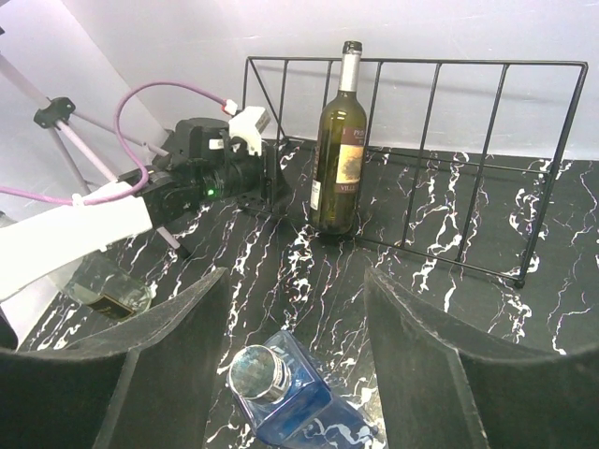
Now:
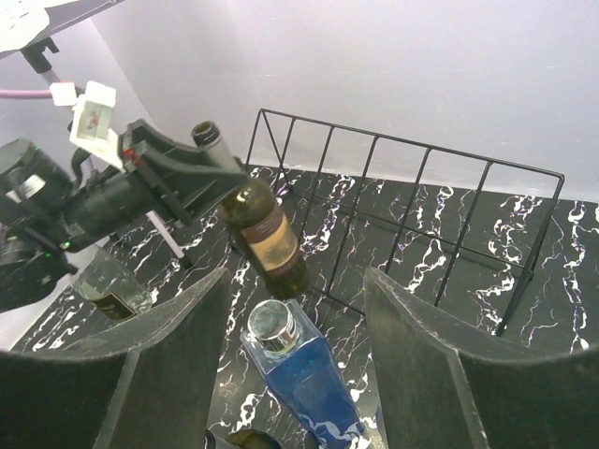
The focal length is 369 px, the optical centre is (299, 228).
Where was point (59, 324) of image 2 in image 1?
[61, 323]
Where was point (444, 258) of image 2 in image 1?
[459, 237]
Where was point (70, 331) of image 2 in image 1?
[72, 330]
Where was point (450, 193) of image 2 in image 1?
[465, 159]
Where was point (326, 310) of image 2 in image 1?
[332, 300]
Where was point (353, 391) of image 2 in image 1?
[364, 390]
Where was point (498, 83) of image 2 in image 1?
[523, 30]
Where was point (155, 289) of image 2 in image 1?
[154, 282]
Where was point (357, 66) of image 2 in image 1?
[353, 21]
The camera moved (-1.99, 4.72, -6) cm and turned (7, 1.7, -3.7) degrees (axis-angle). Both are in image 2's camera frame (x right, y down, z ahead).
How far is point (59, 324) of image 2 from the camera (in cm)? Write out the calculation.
Match in image 1: (61, 323)
Lens distortion: small
Corrected for the turn = (61, 323) rotated by (-7, -1.7, 3.7) degrees = (28, 358)
Parallax in y = 358 - 324 = 34 px
Pixels from centre = 358 - 228 = 130 px
Depth = (focal length · move down - pixels from centre · move ahead) / parallax = (369 · 4.72 - 130 · (-6)) / 34 = (1741.68 - (-780)) / 34 = 2521.68 / 34 = 74.2 cm
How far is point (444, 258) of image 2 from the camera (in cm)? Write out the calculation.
Match in image 1: (459, 237)
Lens distortion: small
Corrected for the turn = (459, 237) rotated by (-7, -1.7, 3.7) degrees = (446, 292)
Parallax in y = 292 - 258 = 34 px
Pixels from centre = 292 - 228 = 64 px
Depth = (focal length · move down - pixels from centre · move ahead) / parallax = (369 · 4.72 - 64 · (-6)) / 34 = (1741.68 - (-384)) / 34 = 2125.68 / 34 = 62.5 cm
